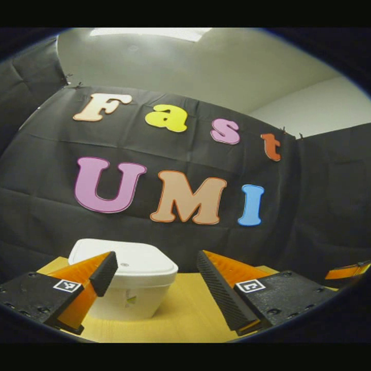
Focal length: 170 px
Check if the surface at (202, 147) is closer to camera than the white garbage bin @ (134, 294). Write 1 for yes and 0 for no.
0
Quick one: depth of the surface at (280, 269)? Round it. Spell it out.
eighty-seven centimetres
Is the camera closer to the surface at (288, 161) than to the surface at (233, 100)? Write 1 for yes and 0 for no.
1
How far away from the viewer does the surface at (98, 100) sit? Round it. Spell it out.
seventy centimetres
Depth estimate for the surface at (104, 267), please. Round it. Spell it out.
ten centimetres
